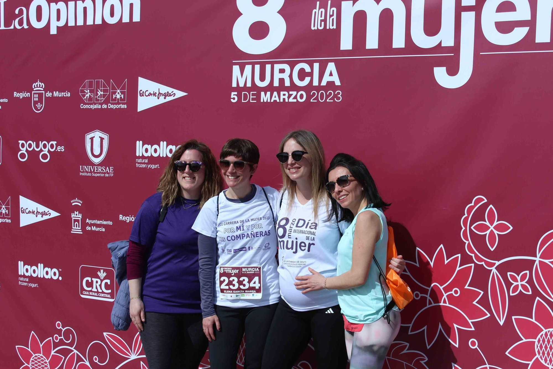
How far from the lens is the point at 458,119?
2363mm

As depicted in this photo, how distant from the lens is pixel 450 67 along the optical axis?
7.77 feet

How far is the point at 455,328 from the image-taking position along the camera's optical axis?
243 cm

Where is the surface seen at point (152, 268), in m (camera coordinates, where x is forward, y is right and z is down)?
(2.33, -0.62, 0.42)

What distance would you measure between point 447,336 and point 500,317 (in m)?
0.28

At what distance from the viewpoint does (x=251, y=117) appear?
8.97 ft

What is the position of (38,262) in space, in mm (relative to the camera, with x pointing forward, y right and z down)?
(3246, -1644, 536)

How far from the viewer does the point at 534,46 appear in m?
2.25

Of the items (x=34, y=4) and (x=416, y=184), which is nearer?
(x=416, y=184)

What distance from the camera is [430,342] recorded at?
2480mm

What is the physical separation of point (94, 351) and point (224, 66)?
2069 millimetres

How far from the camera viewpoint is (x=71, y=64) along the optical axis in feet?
10.2

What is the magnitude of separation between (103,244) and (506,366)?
2.46 meters

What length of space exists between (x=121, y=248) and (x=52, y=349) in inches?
50.0

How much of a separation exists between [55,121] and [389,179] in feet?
7.29

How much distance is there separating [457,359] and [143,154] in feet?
7.07

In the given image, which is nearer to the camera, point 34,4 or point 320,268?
point 320,268

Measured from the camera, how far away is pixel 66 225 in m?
3.16

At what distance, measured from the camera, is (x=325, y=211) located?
2.13 m

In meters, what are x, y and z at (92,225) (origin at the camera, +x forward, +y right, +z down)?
(3.09, -1.21, 0.27)
